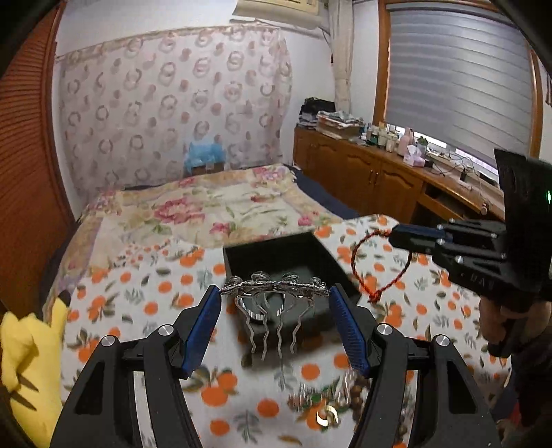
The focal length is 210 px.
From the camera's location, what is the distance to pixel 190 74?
137.2 cm

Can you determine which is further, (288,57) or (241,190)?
(288,57)

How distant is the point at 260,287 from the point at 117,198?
1.321 meters

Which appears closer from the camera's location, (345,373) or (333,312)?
(333,312)

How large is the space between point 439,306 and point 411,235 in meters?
0.217

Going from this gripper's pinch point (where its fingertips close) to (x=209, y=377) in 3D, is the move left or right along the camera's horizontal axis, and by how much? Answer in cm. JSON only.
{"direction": "left", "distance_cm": 6.9}

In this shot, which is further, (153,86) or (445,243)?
(153,86)

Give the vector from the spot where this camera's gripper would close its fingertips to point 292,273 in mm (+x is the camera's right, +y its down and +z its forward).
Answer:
(24, 23, 179)

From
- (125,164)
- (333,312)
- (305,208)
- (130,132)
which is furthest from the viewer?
(125,164)

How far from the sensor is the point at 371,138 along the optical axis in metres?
1.608

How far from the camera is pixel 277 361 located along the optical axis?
0.201m

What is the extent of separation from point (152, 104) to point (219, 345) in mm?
1995

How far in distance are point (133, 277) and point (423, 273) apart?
49.4cm

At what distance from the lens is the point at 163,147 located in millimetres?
1640

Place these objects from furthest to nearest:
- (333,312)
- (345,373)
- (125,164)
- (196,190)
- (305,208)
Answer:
(125,164) > (196,190) > (305,208) > (345,373) > (333,312)

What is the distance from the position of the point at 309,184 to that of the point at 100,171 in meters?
1.874

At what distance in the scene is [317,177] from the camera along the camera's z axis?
2.008 metres

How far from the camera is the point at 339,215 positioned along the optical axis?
1025 mm

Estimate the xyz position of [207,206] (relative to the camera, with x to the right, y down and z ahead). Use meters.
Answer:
(-0.347, -0.140, 1.029)

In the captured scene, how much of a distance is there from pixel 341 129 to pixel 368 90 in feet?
1.990

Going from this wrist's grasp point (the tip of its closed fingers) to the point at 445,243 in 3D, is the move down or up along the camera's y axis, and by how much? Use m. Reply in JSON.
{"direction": "up", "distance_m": 0.027}

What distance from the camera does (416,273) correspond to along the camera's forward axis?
0.317m

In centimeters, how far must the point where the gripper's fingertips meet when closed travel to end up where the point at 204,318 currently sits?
5.3

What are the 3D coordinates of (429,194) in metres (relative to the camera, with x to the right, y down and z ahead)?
(0.958, -0.250, 1.055)

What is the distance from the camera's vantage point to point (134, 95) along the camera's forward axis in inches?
48.38

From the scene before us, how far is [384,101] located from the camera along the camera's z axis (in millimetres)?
1500

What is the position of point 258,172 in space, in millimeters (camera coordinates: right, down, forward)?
(-115, -423, 1407)
